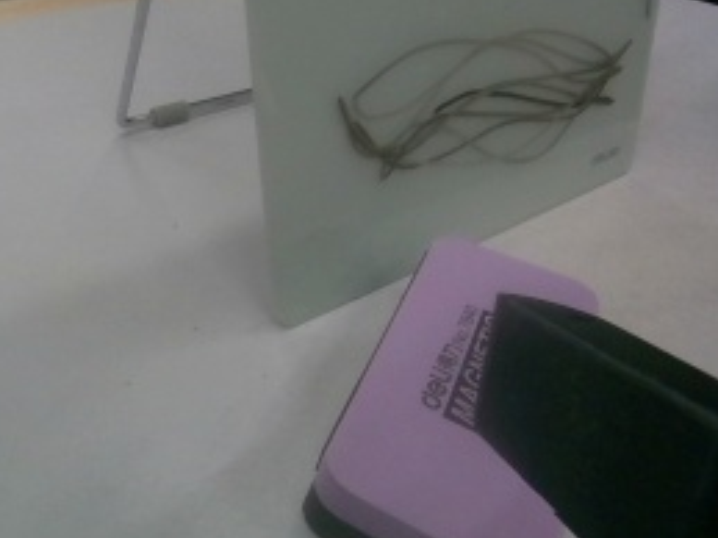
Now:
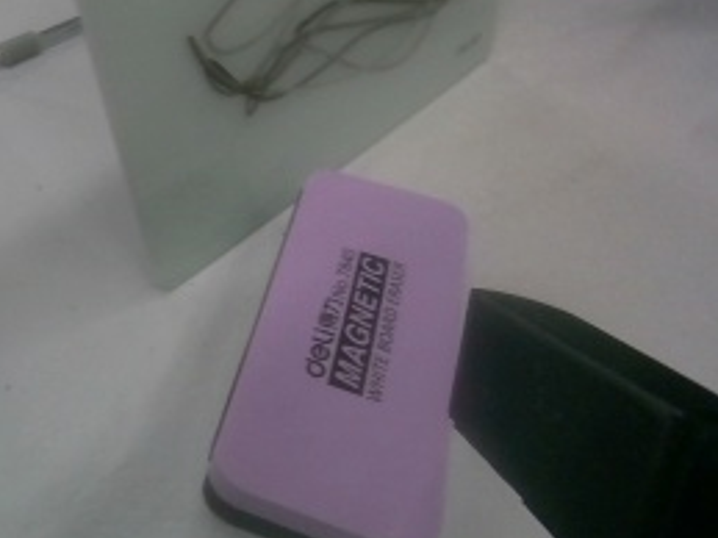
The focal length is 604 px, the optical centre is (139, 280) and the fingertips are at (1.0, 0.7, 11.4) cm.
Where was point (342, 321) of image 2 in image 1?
[461, 365]
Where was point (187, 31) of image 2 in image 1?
[338, 92]
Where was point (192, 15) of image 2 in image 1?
[345, 78]
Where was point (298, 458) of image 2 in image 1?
[408, 476]
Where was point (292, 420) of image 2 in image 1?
[404, 441]
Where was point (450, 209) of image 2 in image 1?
[579, 286]
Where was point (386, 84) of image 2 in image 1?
[518, 177]
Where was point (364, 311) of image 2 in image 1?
[483, 360]
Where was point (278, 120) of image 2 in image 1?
[410, 189]
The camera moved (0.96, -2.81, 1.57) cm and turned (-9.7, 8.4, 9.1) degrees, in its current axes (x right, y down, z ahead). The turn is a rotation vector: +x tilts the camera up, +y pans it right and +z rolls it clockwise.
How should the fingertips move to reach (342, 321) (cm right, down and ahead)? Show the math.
Match in image 1: (461, 365)
Lens distortion: small
With the camera's turn undone = (461, 365) rotated by (9.7, -8.4, -9.1) degrees = (355, 219)
Disparity in y = 219 − 321 = -102 px
Pixels from centre = 219 − 280 = -61 px
Depth = (focal length × move down − pixels from centre × move ahead) / disparity = (604 × (-2.81) − (-61) × 1.57) / (-102) = (-1697.24 − (-95.77)) / (-102) = -1601.47 / (-102) = 15.7 cm
Right of the camera = (x − centre x) × depth / focal length = (342 − 139) × 15.7 / 604 = 5.3 cm
Down from the camera = (y − centre y) × depth / focal length = (321 − 280) × 15.7 / 604 = 1.1 cm
Offset = (right, down, depth) − fingertips = (5.3, 1.1, 15.7) − (1.0, 0.7, 11.4) = (4.3, 0.4, 4.3) cm
If I closed now, would that point be between the fingertips? no
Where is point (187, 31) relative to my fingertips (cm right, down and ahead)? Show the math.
Match in image 1: (338, 92)
Lens distortion: small
With the camera's turn undone = (338, 92) rotated by (9.7, -8.4, -9.1) degrees = (213, -43)
Disparity in y = -43 − 31 = -74 px
Pixels from centre = -43 − 280 = -323 px
Depth = (focal length × move down − pixels from centre × move ahead) / disparity = (604 × (-2.81) − (-323) × 1.57) / (-74) = (-1697.24 − (-507.11)) / (-74) = -1190.13 / (-74) = 16.1 cm
Right of the camera = (x − centre x) × depth / focal length = (187 − 139) × 16.1 / 604 = 1.3 cm
Down from the camera = (y − centre y) × depth / focal length = (31 − 280) × 16.1 / 604 = -6.6 cm
Offset = (right, down, depth) − fingertips = (1.3, -6.6, 16.1) − (1.0, 0.7, 11.4) = (0.3, -7.3, 4.7) cm
If I closed now, would that point be between the fingertips? no
